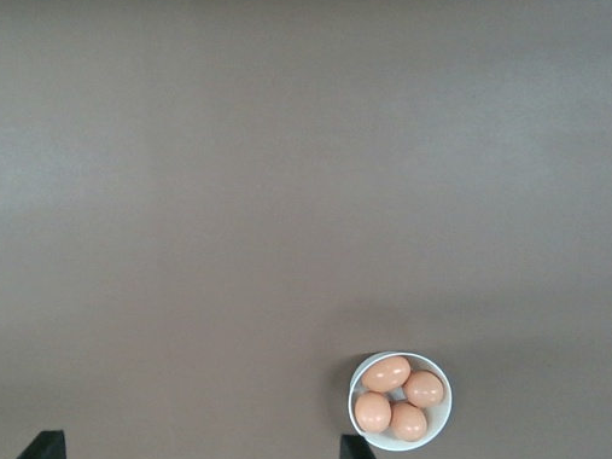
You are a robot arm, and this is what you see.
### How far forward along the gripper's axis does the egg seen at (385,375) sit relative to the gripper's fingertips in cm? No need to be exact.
36 centimetres

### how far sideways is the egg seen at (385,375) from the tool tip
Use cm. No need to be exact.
Right by 19 centimetres

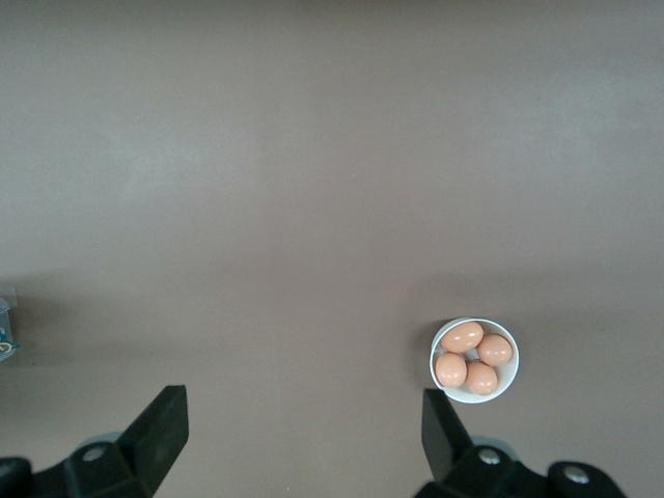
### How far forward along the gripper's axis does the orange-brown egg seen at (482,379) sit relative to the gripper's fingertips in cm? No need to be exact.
35 centimetres

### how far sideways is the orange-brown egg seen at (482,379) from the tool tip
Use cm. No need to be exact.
Right by 21 centimetres

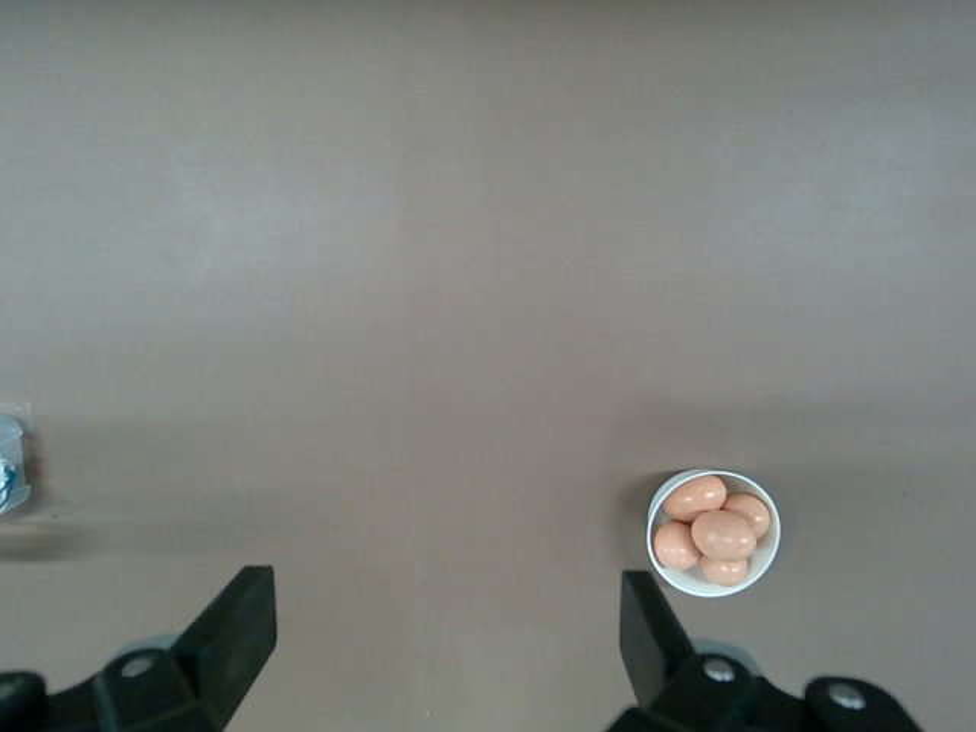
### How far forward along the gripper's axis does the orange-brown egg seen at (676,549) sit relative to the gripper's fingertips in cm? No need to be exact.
35 centimetres

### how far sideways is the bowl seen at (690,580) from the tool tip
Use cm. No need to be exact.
Right by 20 centimetres

